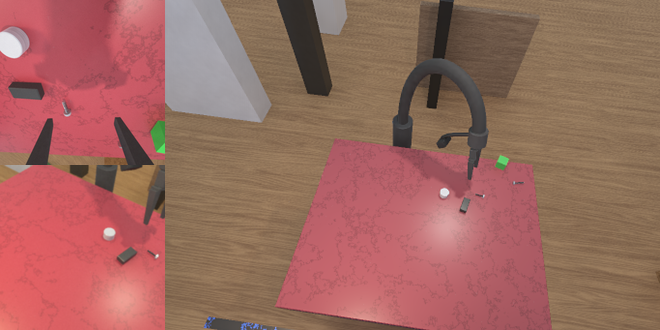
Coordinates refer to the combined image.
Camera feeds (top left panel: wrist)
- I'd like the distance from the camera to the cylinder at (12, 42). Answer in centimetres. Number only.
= 14.4
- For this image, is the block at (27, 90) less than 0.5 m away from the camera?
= Yep
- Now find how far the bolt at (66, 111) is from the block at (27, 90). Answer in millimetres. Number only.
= 79
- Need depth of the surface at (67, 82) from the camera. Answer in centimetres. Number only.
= 20.2
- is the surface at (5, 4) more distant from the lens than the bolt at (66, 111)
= Nope
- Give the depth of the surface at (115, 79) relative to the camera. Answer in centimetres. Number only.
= 18.6
